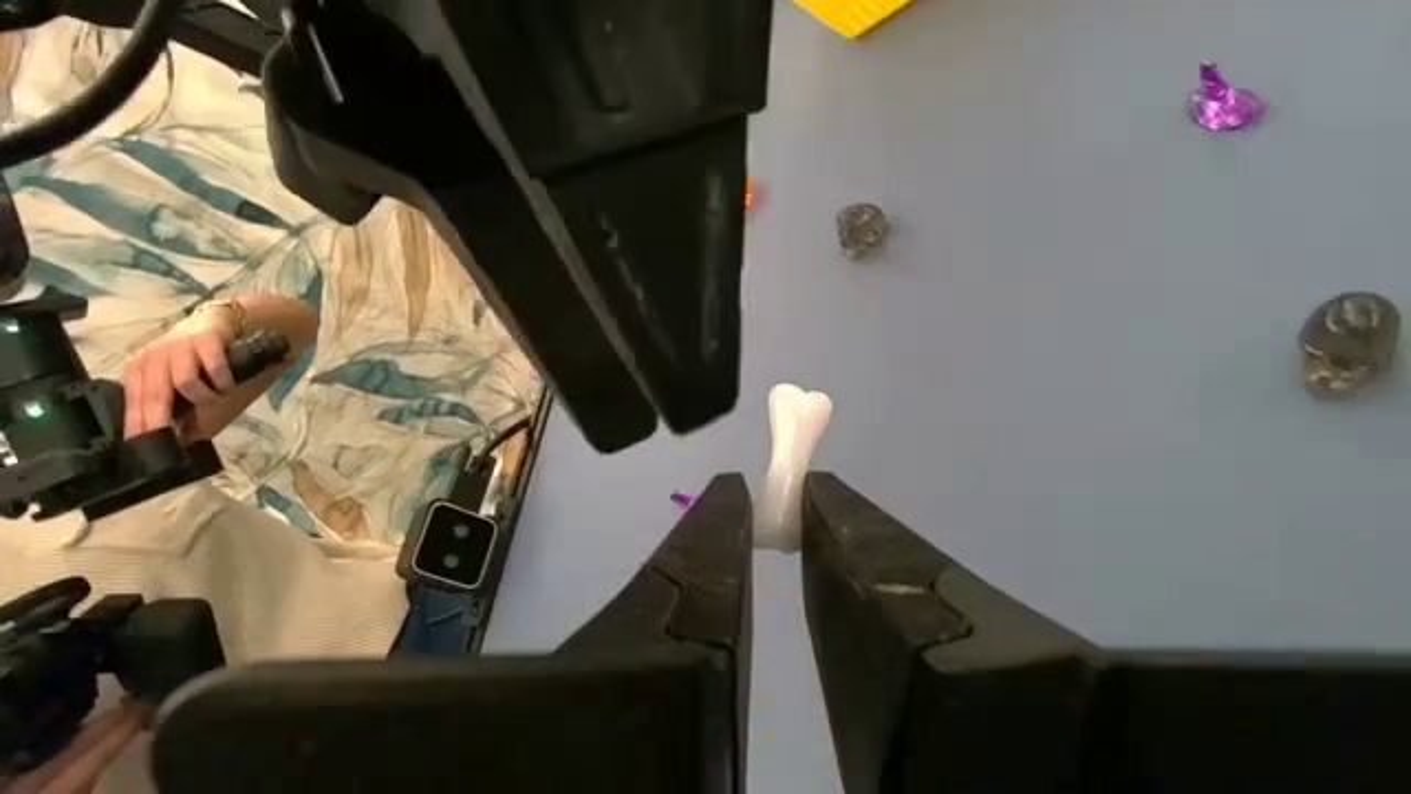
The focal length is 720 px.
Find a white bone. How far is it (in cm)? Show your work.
Pixel: (788, 462)
Edge pixels: (776, 549), (802, 388)
Apparent size = √((802 - 776)² + (549 - 388)²) = 163 px
Actual size ≈ 2.4 cm
Distance = focal length · actual size / apparent size = 720 · 2.4 / 163 = 10.6 cm
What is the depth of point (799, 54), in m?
0.456
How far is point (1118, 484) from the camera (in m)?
0.204
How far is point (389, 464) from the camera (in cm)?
207.5
